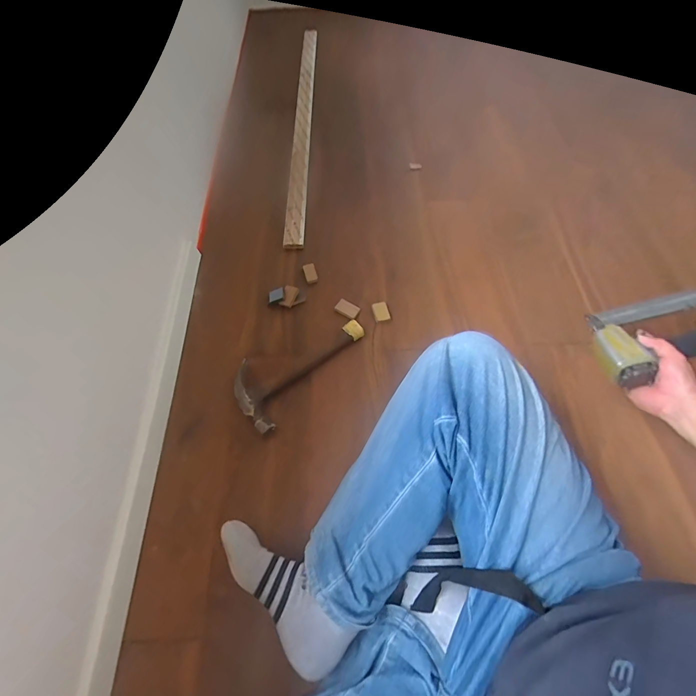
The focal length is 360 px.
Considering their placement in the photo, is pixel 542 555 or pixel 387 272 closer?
pixel 542 555

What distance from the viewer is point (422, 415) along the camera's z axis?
46.6 centimetres

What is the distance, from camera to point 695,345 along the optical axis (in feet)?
1.871

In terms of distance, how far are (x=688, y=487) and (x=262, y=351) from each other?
2.485 feet

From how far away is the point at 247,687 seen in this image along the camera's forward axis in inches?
18.92

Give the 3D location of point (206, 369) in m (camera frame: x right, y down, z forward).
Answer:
(-0.273, 0.041, 0.692)

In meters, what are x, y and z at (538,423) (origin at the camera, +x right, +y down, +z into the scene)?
(0.234, 0.092, 0.440)

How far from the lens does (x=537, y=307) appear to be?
78.8 centimetres

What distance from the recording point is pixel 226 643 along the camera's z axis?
50.5 centimetres

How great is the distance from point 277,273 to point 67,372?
1.429 feet

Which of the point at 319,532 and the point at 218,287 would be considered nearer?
the point at 319,532

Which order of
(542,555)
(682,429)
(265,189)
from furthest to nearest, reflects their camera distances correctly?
(265,189)
(682,429)
(542,555)

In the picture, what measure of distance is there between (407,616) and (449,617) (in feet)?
0.175

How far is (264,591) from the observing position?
49.5cm

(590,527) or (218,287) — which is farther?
(218,287)

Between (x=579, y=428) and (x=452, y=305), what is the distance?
0.344 metres

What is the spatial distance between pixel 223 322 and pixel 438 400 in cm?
49.6

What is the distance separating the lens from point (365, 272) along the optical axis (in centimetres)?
81.5

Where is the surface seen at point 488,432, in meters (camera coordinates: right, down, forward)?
(0.171, 0.103, 0.436)

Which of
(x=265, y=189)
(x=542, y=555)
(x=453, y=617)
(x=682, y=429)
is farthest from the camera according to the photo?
(x=265, y=189)

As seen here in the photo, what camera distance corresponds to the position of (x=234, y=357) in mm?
724

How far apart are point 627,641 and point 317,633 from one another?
0.350 m

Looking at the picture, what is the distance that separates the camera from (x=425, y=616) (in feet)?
1.556
